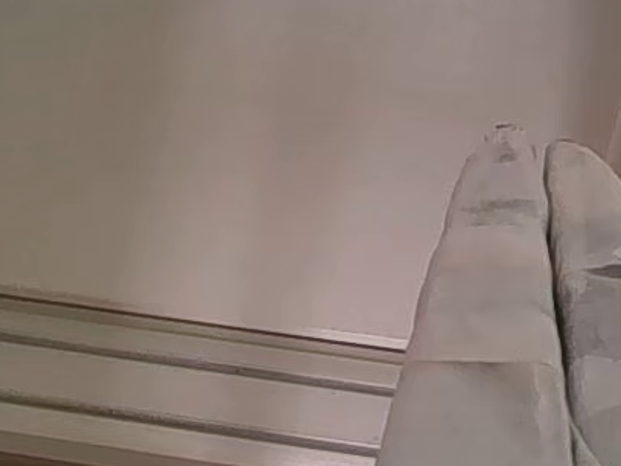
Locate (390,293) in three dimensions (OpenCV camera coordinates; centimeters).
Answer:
(6.3, 4.6, 75.1)

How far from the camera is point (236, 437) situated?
0.718 meters

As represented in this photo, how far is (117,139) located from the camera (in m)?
0.826

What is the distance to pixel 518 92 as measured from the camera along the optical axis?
80.9 centimetres

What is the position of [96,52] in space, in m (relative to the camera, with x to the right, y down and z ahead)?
(-0.180, -0.155, 0.862)

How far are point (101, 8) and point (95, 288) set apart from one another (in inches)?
10.31

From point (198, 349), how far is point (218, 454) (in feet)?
0.269

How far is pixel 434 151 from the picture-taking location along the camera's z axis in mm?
794

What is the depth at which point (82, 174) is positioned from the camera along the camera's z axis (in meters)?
0.816

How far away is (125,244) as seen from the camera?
2.585 feet

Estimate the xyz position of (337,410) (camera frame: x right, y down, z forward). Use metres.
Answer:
(0.021, 0.130, 0.719)

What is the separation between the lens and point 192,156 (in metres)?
0.814

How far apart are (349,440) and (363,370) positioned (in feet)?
0.174

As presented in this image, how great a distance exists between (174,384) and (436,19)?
0.380 m

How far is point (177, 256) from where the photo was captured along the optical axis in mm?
780

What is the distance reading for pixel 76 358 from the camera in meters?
0.756
